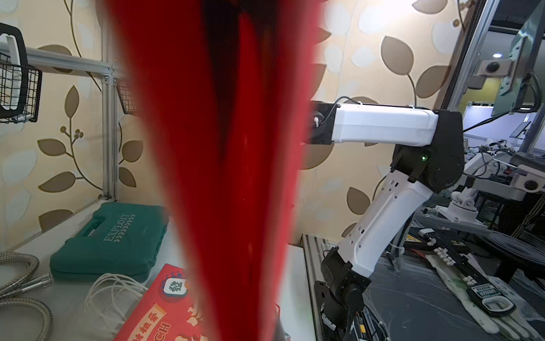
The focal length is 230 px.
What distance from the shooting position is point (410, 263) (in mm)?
809

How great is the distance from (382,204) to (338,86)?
378 mm

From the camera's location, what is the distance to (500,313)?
648mm

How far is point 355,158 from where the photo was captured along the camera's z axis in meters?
0.748

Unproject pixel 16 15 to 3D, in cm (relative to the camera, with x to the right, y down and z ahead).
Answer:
(-53.5, -30.3, 41.5)

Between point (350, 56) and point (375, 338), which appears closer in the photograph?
point (375, 338)

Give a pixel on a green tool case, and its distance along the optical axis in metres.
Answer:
(109, 241), 0.496 metres

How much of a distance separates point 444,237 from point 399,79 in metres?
0.554

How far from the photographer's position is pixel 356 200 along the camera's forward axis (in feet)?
2.581

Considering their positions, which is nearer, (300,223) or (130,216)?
(130,216)

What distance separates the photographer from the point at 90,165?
0.688 metres

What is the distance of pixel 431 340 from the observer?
1.789 ft

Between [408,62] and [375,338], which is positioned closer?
[375,338]

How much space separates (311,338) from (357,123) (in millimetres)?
403

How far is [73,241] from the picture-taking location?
18.42 inches

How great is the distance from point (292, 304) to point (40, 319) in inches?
18.92

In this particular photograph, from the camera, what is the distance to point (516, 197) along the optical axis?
26.70 inches

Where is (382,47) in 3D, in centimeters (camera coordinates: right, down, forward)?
(30.4, -32.4, 66.0)

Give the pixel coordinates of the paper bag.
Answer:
(243, 135)
